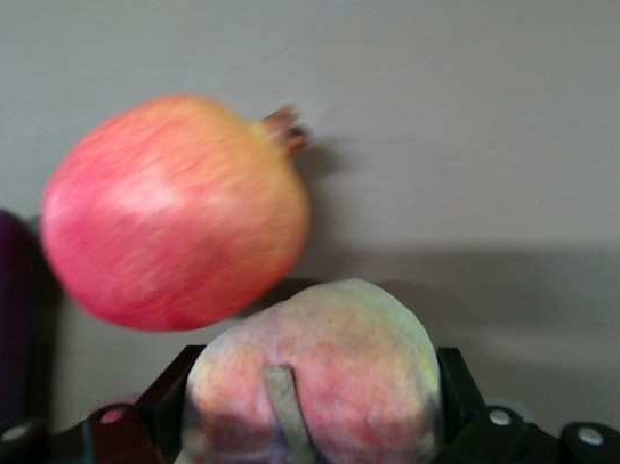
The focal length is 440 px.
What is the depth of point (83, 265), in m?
0.122
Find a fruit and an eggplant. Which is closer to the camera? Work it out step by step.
Fruit: pixel (175, 210), depth ≈ 11.9 cm
Eggplant: pixel (13, 245), depth ≈ 17.9 cm
Compare the depths: 11.9 < 17.9
Closer: fruit
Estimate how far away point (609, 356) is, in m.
0.173
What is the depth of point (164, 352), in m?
0.189
